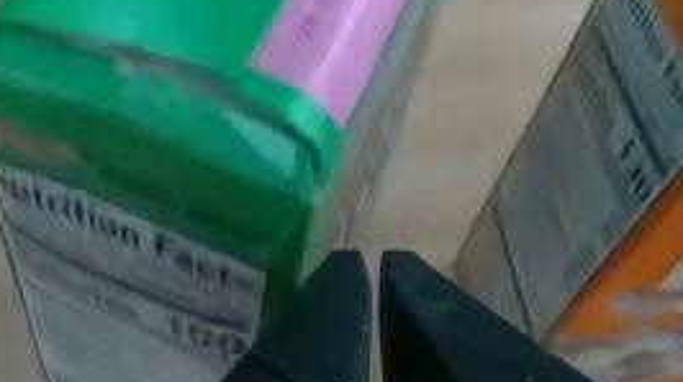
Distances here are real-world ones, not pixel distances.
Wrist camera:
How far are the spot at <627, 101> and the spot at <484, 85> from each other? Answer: 5.1 in.
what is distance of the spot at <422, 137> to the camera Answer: 9.7 in.
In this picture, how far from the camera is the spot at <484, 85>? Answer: 10.4 in.
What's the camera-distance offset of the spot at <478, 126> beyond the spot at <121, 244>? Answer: 6.1 in.
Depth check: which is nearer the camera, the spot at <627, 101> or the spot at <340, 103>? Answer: The spot at <340, 103>.
